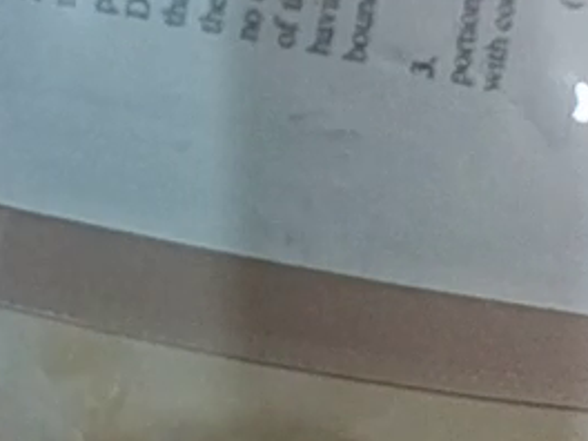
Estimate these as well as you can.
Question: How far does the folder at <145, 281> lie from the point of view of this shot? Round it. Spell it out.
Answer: Nine centimetres

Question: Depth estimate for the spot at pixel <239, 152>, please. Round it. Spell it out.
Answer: Nine centimetres

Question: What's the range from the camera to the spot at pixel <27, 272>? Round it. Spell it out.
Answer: Nine centimetres

